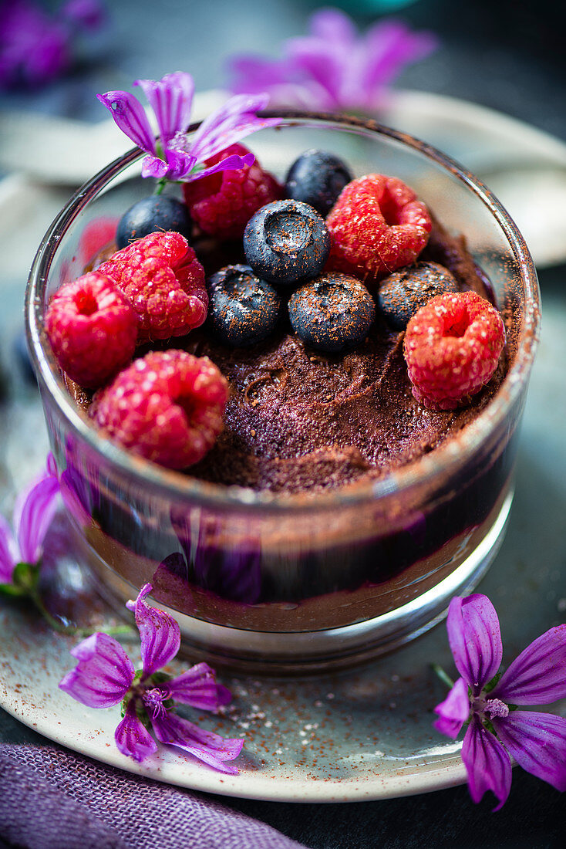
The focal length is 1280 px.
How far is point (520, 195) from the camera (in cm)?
28.1
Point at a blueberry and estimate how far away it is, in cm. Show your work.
Pixel: (286, 242)
Edge pixels: (244, 245), (329, 238)
Size in pixels = sqrt((329 - 244)**2 + (245 - 238)**2) = 85 px
True size ~ 1.4 cm
Depth = focal length * true size / size in pixels = 1280 * 1.4 / 85 = 21.1 cm
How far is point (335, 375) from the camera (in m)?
0.21
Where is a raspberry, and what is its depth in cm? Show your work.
Pixel: (163, 407)
Edge pixels: (89, 414), (227, 399)
Size in pixels = sqrt((227 - 89)**2 + (414 - 399)**2) = 139 px
True size ~ 2.1 cm
Depth = focal length * true size / size in pixels = 1280 * 2.1 / 139 = 19.3 cm
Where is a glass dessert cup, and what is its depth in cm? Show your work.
Pixel: (306, 537)
Edge pixels: (217, 661), (421, 143)
Size in pixels = sqrt((421 - 217)**2 + (661 - 143)**2) = 557 px
True size ~ 9.0 cm
Depth = focal length * true size / size in pixels = 1280 * 9.0 / 557 = 20.7 cm
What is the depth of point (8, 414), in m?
0.26
